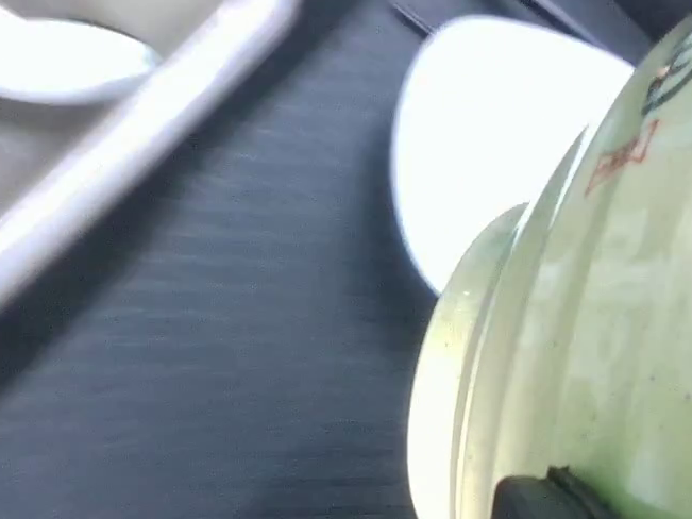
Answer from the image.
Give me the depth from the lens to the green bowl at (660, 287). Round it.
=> 11 cm
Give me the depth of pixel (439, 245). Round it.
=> 40 cm
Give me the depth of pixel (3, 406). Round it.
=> 32 cm
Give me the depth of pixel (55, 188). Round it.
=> 34 cm
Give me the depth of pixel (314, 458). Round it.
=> 36 cm
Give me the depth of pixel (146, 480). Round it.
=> 33 cm
